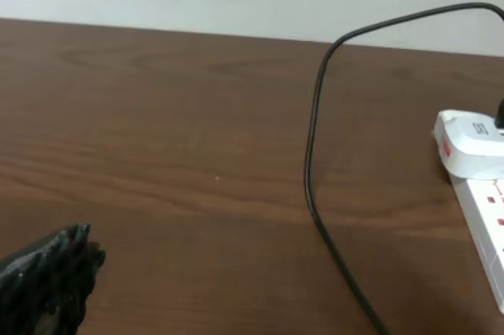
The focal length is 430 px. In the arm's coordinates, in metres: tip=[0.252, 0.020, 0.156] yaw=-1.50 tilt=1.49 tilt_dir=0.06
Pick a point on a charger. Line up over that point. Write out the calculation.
Charger: at (313, 137)
Where the gripper would land: below the picture
Error right in the picture ≈ 0.021 m
Error up in the picture ≈ 0.277 m
Picture right, in the arm's axes = (cos(yaw), sin(yaw)) = (cos(-1.50), sin(-1.50)) = (0.071, -0.997)
Picture up, in the arm's axes = (-sin(yaw), cos(yaw)) = (0.997, 0.071)
Move = error right × picture right + error up × picture up = 0.021 × (0.071, -0.997) + 0.277 × (0.997, 0.071) = (0.278, -0.001) m
Goal = tip + move = (0.252, 0.020) + (0.278, -0.001) = (0.530, 0.019) m
Distance to move = √(0.278² + (-0.001)²) = 0.278 m
Lined up before the move (within 0.02 m)? 0.278 ≥ 0.02, so no
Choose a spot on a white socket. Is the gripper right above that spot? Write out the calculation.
White socket: at (498, 202)
Where the gripper would land: below the picture
Error right in the picture ≈ 0.155 m
Error up in the picture ≈ 0.177 m
Picture right, in the arm's axes = (cos(yaw), sin(yaw)) = (cos(-1.50), sin(-1.50)) = (0.071, -0.997)
Picture up, in the arm's axes = (-sin(yaw), cos(yaw)) = (0.997, 0.071)
Move = error right × picture right + error up × picture up = 0.155 × (0.071, -0.997) + 0.177 × (0.997, 0.071) = (0.187, -0.142) m
Goal = tip + move = (0.252, 0.020) + (0.187, -0.142) = (0.439, -0.122) m
Distance to move = √(0.187² + (-0.142)²) = 0.235 m
Lined up (within 0.02 m)? 0.235 ≥ 0.02, so no
